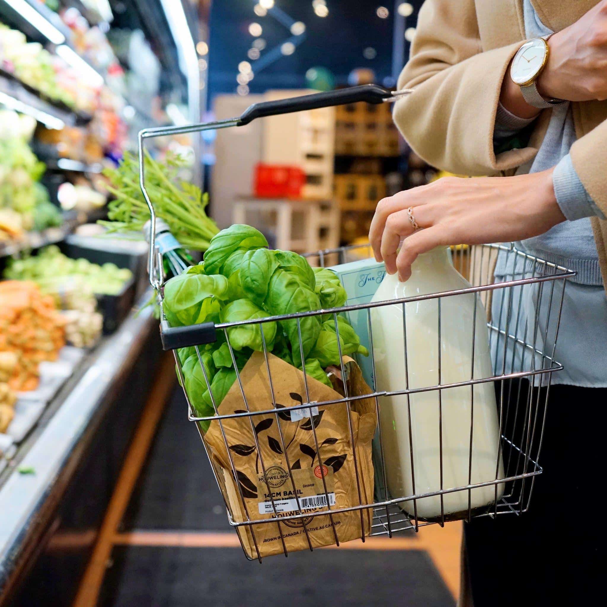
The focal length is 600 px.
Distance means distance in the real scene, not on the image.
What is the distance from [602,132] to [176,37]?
6.99 meters

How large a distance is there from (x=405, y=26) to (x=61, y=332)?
7961mm

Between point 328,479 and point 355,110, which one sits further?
point 355,110

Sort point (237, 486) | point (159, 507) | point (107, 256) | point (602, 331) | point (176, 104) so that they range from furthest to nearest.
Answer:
point (176, 104) > point (107, 256) > point (159, 507) > point (602, 331) > point (237, 486)

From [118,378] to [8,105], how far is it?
1.25 metres

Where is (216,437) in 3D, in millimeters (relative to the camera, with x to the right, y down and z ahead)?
(-91, 140, 632)

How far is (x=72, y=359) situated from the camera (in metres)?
2.49

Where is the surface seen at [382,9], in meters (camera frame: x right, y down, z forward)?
(1.15, -4.28, 8.80)

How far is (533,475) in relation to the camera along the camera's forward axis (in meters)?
0.69

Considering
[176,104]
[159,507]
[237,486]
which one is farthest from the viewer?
[176,104]

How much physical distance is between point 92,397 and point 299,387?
1.72 m

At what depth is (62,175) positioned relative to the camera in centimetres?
374

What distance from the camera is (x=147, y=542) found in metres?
2.14

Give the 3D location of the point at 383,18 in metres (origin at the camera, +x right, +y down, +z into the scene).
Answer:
(1.17, -4.18, 8.88)

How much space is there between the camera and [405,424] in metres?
0.70

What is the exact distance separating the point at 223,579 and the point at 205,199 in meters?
1.44

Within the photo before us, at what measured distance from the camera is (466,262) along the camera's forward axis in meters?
1.06

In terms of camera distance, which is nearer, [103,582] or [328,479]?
[328,479]

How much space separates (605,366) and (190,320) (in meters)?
0.55

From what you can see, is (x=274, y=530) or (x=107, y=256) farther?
(x=107, y=256)

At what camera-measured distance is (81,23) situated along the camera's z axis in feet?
11.3

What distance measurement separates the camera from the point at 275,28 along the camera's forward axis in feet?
30.5

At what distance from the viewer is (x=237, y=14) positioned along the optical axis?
9359mm
